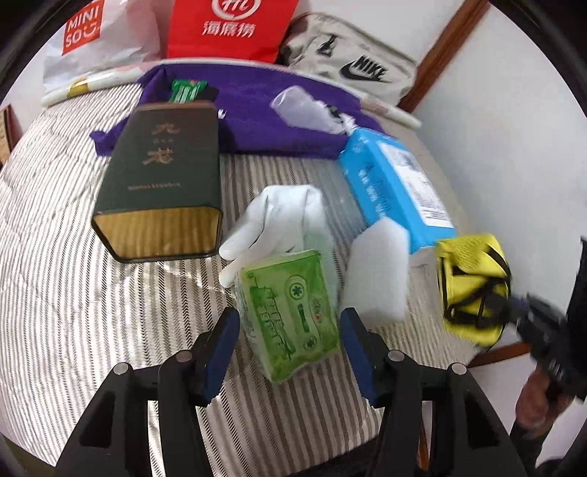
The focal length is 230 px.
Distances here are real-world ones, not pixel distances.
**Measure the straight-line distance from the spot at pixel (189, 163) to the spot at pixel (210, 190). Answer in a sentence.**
The real-world distance between the spot at pixel (189, 163) and the spot at pixel (210, 190) is approximately 24 millimetres.

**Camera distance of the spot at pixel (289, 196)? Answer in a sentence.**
The depth at the spot at pixel (289, 196) is 160 millimetres.

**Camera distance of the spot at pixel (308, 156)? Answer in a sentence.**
The depth of the spot at pixel (308, 156) is 249 millimetres.

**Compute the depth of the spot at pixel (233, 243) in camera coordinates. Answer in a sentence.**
The depth of the spot at pixel (233, 243) is 155 millimetres.

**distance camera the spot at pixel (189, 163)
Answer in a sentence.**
The image puts the spot at pixel (189, 163) at a depth of 115 millimetres.

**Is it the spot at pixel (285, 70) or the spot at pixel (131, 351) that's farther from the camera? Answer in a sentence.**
Checking the spot at pixel (285, 70) against the spot at pixel (131, 351), the farther from the camera turns out to be the spot at pixel (285, 70).

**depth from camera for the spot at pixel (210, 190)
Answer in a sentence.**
In this image, the depth of the spot at pixel (210, 190) is roughly 114 millimetres.

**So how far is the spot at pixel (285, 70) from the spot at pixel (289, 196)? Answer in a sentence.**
As the crow flies, the spot at pixel (285, 70) to the spot at pixel (289, 196) is 323 millimetres.

